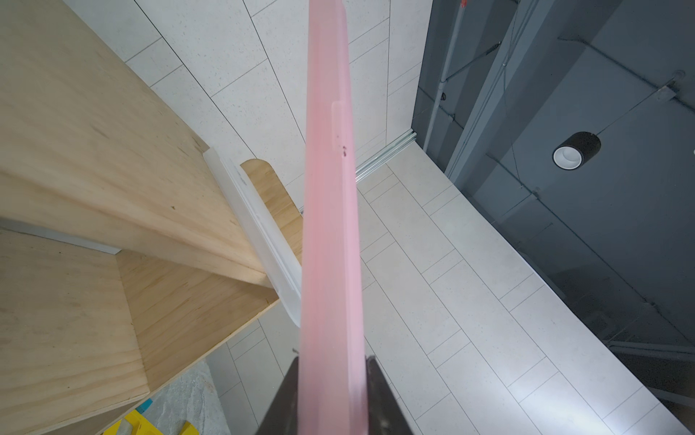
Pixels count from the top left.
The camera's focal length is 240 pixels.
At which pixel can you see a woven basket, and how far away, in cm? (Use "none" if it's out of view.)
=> none
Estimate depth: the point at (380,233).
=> ~80 centimetres.
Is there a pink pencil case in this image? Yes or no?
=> Yes.
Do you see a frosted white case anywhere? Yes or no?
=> Yes.
